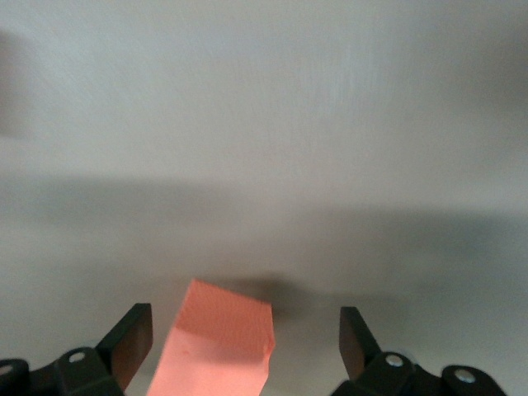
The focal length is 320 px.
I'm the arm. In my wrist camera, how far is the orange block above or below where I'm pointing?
down: 0.005 m
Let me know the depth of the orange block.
0.155 m
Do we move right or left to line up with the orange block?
left
